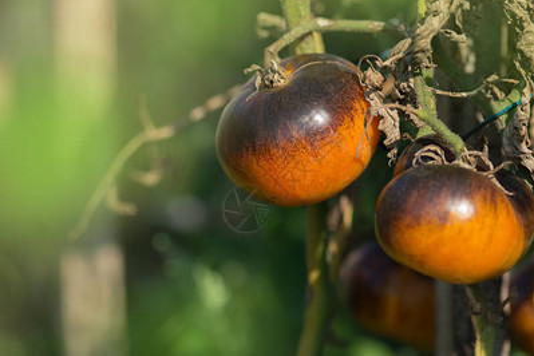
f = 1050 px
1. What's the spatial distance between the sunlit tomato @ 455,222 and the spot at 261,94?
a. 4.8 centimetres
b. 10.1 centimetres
b
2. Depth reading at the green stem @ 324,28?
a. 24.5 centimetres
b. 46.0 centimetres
b
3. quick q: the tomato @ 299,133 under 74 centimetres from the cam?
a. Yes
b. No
a
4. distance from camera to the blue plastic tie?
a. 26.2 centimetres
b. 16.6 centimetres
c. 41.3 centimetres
c
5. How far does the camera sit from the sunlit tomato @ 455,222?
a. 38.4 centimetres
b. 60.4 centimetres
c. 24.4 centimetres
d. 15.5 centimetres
a
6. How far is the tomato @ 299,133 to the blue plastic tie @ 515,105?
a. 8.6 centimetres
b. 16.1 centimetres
a
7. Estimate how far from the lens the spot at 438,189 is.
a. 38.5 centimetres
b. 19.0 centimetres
a
